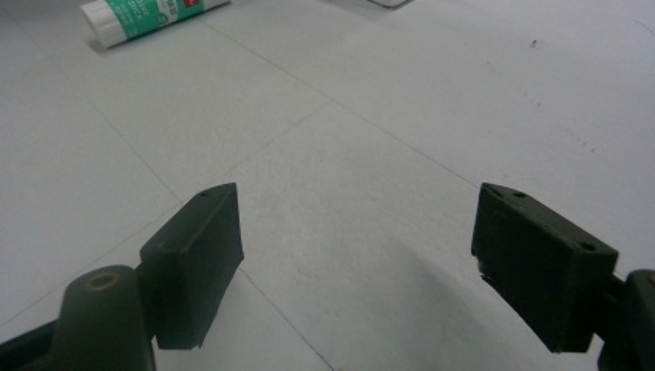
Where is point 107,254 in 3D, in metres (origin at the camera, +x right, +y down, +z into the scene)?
(-0.086, 0.027, 0.131)

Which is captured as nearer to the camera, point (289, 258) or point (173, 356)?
point (173, 356)

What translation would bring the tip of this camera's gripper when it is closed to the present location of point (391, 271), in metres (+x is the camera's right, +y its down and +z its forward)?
(0.015, 0.025, 0.012)

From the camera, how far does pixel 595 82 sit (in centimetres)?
18.8

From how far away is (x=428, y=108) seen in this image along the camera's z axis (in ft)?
0.581

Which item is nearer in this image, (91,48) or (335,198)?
(335,198)

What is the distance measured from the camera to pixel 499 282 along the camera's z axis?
8.4 cm

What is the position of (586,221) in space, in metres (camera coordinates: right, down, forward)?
(0.105, 0.015, 0.135)

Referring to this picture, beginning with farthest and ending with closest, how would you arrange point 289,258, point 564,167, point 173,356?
point 564,167 → point 289,258 → point 173,356

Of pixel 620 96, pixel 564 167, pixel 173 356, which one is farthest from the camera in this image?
pixel 620 96

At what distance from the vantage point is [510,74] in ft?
0.635

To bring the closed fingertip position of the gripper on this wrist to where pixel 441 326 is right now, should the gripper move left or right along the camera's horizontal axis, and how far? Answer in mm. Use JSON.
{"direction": "right", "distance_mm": 30}

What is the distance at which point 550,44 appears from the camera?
0.693ft

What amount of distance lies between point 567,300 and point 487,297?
2.25 inches

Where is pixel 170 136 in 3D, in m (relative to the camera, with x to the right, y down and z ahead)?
(-0.079, -0.024, 0.169)

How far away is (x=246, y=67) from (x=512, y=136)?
0.152 m

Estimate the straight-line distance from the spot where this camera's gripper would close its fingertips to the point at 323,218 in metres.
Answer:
0.029

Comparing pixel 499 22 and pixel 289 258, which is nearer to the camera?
pixel 289 258

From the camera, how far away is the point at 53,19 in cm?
24.3

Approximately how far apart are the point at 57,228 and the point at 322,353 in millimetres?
120

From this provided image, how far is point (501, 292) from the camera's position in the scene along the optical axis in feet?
0.276

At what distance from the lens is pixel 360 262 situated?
0.416ft

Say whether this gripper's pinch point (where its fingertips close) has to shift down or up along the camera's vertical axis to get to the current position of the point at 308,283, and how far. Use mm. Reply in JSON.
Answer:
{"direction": "down", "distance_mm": 29}

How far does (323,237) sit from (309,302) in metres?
0.026

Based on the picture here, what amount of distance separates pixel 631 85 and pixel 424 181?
14.2 cm

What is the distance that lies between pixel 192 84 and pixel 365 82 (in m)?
0.100

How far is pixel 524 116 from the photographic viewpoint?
17.3cm
